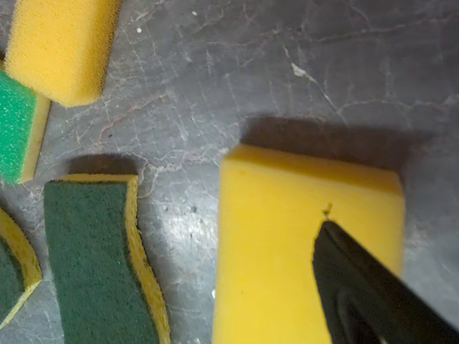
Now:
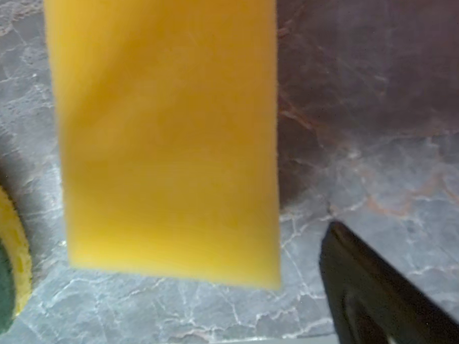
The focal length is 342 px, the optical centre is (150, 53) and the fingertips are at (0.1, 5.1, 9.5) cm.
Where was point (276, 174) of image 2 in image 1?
out of view
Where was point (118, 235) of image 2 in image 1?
out of view
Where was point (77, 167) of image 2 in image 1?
[229, 310]
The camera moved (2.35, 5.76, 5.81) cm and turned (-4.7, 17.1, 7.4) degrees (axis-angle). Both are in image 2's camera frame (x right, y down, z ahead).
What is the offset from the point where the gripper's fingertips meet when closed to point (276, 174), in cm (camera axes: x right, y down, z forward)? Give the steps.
In image 1: out of view, so can't triangulate
Depth ≈ 9.9 cm
Right of the camera ≈ 3.7 cm
Down from the camera ≈ 3.3 cm
From the fingertips = (right, down, depth) - fingertips = (3.7, 3.3, 9.9) - (0.1, 5.1, 9.5) = (3.6, -1.8, 0.4) cm
If I closed now, would that point be between the fingertips? maybe
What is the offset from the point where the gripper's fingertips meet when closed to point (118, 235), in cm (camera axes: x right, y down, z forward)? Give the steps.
In image 1: out of view, so can't triangulate
Depth ≈ 11.1 cm
Right of the camera ≈ -1.0 cm
Down from the camera ≈ 5.5 cm
From the fingertips = (right, down, depth) - fingertips = (-1.0, 5.5, 11.1) - (0.1, 5.1, 9.5) = (-1.1, 0.4, 1.6) cm
If I closed now, would that point be between the fingertips? maybe
